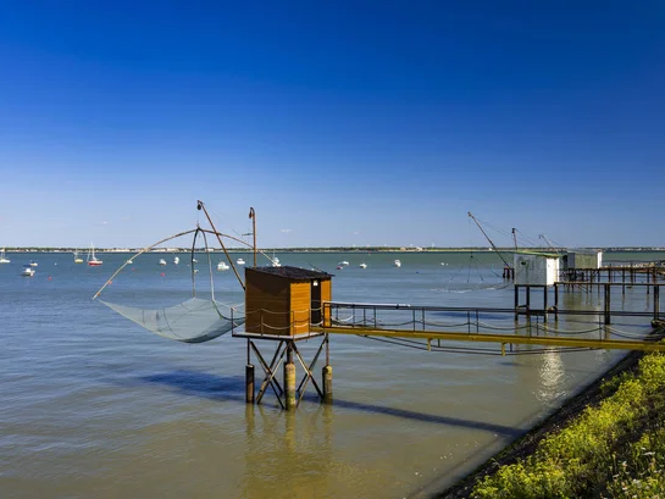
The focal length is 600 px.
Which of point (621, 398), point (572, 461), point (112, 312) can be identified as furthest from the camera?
point (112, 312)

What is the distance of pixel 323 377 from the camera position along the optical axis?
2530cm

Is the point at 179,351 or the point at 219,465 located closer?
the point at 219,465

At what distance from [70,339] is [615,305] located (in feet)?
167

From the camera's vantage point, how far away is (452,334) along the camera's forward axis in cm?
2241

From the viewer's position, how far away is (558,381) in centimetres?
2849

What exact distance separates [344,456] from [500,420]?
669 cm

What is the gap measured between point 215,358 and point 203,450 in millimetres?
16689

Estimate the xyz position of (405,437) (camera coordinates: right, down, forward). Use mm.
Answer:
(2540, 6526, 20814)

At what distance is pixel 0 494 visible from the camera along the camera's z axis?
1688cm

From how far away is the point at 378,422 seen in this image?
2258 cm

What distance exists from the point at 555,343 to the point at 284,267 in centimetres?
1122

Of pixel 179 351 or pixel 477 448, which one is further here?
pixel 179 351

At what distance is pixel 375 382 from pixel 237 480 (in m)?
12.5

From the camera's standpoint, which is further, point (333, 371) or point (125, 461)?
point (333, 371)

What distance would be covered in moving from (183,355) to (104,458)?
58.9 ft

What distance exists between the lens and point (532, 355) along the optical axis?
34980 millimetres

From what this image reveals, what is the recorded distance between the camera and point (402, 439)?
20.6 metres

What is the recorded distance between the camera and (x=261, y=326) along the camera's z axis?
23.8m

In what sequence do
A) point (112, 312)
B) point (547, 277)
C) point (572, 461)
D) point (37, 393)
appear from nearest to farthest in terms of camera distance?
point (572, 461), point (37, 393), point (547, 277), point (112, 312)

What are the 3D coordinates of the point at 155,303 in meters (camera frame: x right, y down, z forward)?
(-21.21, 6.45, 71.85)

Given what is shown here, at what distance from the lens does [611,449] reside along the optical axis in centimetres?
1290

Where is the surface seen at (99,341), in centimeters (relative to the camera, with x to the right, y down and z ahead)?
(-1678, 660, 4314)
